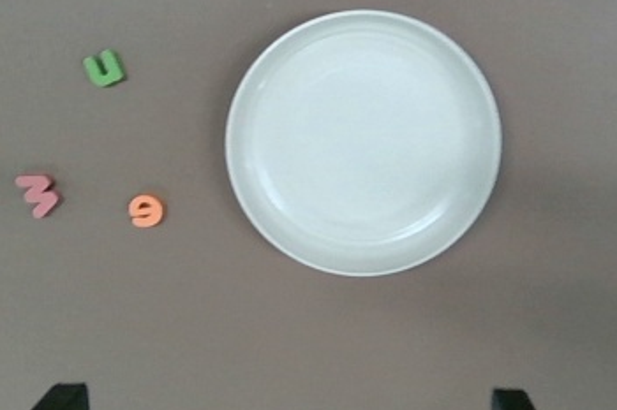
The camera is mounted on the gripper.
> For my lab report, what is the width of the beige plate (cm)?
About 20.1cm.
